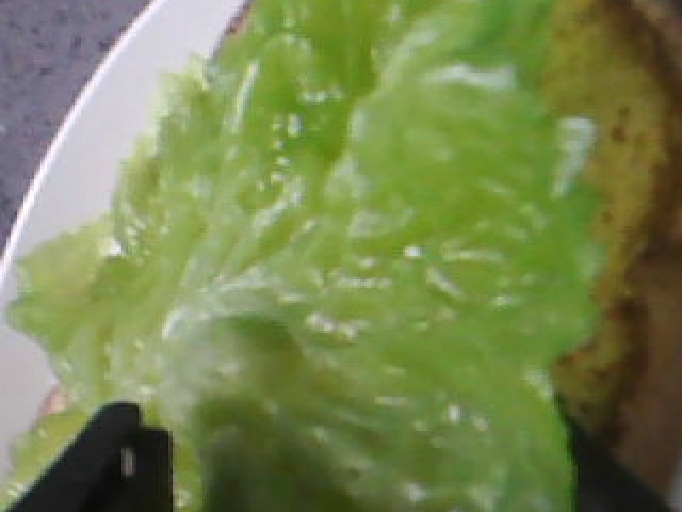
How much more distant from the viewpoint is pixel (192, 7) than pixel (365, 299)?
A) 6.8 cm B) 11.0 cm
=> B) 11.0 cm
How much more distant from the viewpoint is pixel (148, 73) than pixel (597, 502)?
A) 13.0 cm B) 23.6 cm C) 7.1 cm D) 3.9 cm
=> A) 13.0 cm
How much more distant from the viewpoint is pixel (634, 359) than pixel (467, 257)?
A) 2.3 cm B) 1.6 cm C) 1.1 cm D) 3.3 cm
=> D) 3.3 cm
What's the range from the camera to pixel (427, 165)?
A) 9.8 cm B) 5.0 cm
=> A) 9.8 cm
